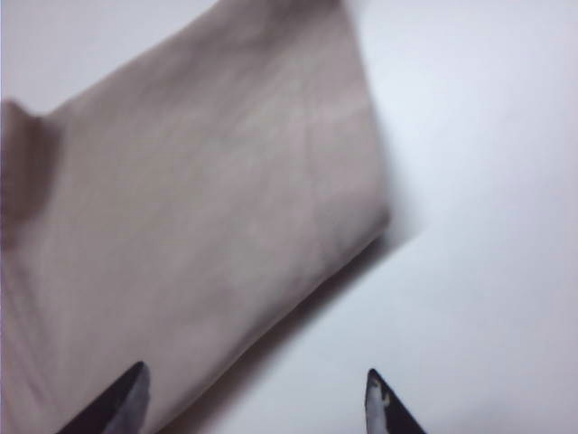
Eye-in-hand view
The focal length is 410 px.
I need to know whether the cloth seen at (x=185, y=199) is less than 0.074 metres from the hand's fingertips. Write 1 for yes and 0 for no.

0

